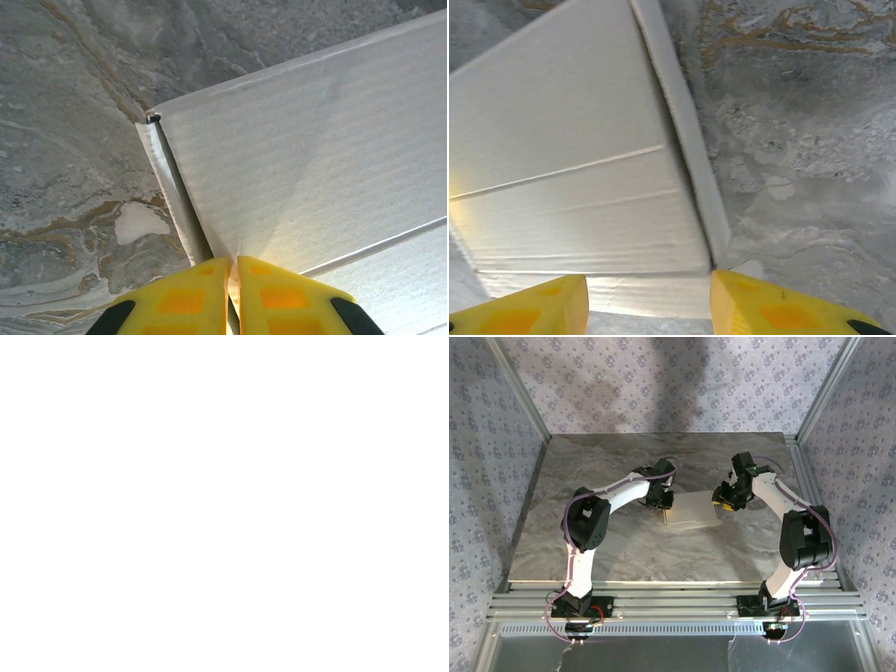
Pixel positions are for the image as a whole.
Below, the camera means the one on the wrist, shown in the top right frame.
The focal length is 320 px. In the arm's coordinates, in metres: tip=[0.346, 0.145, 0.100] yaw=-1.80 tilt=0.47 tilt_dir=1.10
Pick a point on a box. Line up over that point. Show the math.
Box: pixel (563, 183)
Going straight down, the gripper lands at: (706, 205)
Error right in the image ≈ -0.075 m
Error up in the image ≈ 0.002 m
Image right, in the arm's axes = (cos(yaw), sin(yaw)) = (cos(-1.80), sin(-1.80)) = (-0.227, -0.974)
Image up, in the arm's axes = (-sin(yaw), cos(yaw)) = (0.974, -0.227)
Move = error right × image right + error up × image up = -0.075 × (-0.227, -0.974) + 0.002 × (0.974, -0.227) = (0.019, 0.073) m
Goal = tip + move = (0.346, 0.145) + (0.019, 0.073) = (0.365, 0.218) m
Length of the move = √(0.019² + 0.073²) = 0.075 m
Lined up to begin with (within 0.02 m)? 0.075 ≥ 0.02, so no
